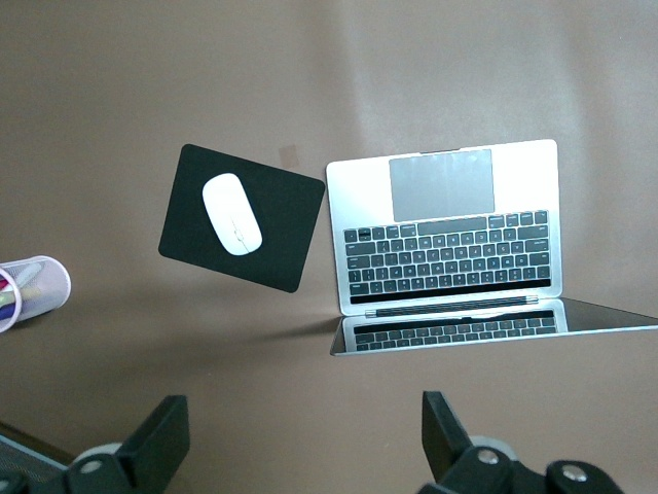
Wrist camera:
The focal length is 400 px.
Q1. Is the trackpad wider than 6 inches in width? Return a boolean.
A1. false

Q2. Give the horizontal direction the trackpad has to move in to be centred in the image.
A2. left

